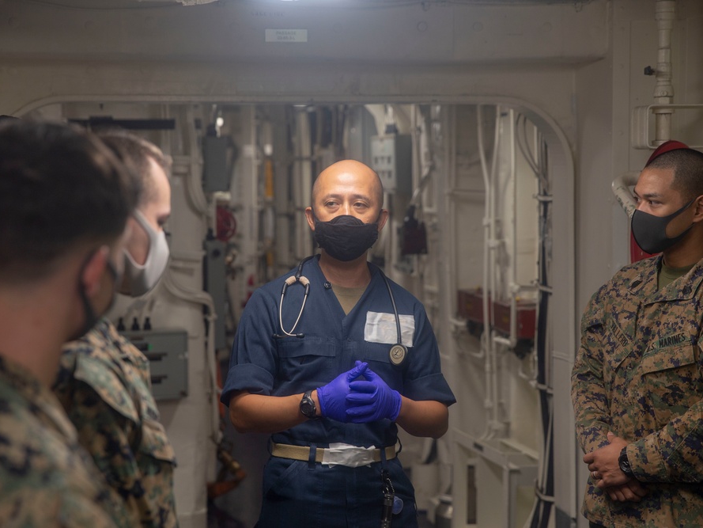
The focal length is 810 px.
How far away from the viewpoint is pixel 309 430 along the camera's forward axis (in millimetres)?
2371

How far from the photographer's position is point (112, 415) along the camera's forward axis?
141 centimetres

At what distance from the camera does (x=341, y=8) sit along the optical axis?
10.9 ft

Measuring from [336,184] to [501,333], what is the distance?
8.43 ft

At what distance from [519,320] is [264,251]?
7.27m

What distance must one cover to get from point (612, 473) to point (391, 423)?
679 mm

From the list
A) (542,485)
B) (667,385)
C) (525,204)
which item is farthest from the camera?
(525,204)

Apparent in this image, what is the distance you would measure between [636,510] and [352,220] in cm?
122

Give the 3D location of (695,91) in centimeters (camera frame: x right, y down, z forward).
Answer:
(140, -70, 330)

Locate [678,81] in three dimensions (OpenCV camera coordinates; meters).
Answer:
(1.35, -0.75, 3.35)

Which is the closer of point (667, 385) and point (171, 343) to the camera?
point (667, 385)

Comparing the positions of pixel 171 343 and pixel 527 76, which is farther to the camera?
pixel 171 343

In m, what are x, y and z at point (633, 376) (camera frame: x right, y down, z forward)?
(0.86, 0.34, 2.49)

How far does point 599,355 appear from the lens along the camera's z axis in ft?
8.77

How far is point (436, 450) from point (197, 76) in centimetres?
325

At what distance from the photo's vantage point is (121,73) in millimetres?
3377

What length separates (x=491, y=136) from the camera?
5.08 m

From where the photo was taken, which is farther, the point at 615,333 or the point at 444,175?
the point at 444,175

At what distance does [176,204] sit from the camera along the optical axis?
15.6 ft

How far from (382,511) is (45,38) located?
86.7 inches

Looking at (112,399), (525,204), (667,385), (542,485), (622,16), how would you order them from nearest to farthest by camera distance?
1. (112,399)
2. (667,385)
3. (622,16)
4. (542,485)
5. (525,204)

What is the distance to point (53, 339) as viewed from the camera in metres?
1.14

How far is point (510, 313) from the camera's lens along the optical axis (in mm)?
4518
